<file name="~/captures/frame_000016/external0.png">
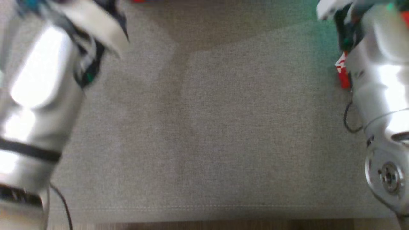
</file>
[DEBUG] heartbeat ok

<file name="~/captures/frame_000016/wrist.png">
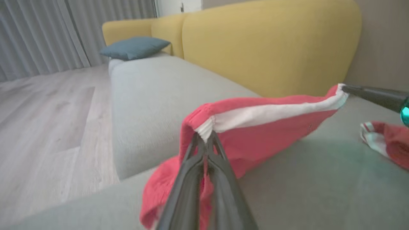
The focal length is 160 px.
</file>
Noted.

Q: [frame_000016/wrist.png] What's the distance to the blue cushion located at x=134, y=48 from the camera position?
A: Estimated at 1297 millimetres.
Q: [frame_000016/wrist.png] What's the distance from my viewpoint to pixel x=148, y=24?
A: Roughly 2209 millimetres.
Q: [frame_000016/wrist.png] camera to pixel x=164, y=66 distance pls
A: That's 969 millimetres.
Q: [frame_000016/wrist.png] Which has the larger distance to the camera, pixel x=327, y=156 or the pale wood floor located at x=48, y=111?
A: Probably the pale wood floor located at x=48, y=111.
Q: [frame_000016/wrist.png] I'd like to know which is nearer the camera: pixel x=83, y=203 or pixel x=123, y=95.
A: Pixel x=83, y=203 is in front.
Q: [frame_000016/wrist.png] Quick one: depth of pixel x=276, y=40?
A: It's roughly 546 millimetres from the lens.
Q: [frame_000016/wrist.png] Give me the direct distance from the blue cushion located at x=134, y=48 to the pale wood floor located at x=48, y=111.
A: Roughly 957 millimetres.
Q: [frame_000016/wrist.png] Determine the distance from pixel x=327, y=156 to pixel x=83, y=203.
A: They're about 432 millimetres apart.
